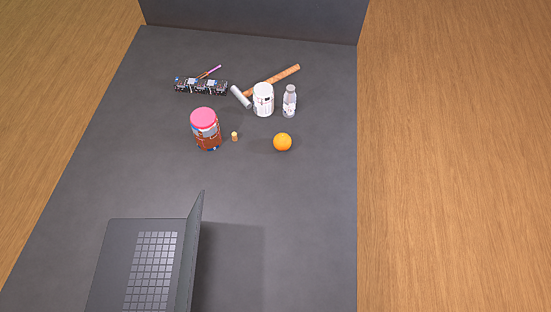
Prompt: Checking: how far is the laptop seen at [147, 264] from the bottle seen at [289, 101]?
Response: approx. 66.4 cm

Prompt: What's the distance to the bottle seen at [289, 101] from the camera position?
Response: approx. 113.6 cm

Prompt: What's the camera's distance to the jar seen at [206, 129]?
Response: approx. 102.9 cm

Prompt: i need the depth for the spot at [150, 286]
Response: approx. 89.2 cm

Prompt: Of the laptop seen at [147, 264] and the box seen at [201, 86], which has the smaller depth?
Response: the laptop

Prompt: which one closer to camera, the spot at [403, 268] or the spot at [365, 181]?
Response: the spot at [403, 268]

